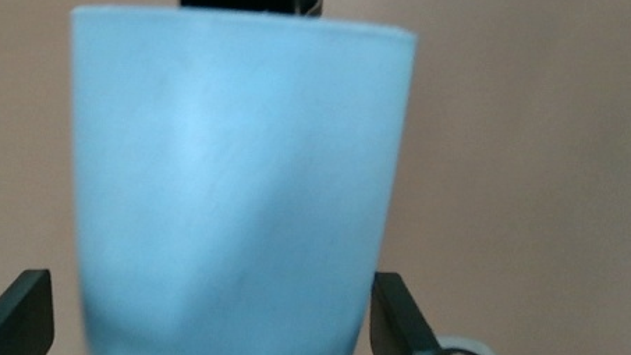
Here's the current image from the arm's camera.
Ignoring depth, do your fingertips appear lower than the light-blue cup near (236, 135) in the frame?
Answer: yes
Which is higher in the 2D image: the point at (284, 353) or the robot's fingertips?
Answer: the robot's fingertips
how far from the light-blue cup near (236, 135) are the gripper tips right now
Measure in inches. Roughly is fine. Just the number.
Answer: 3
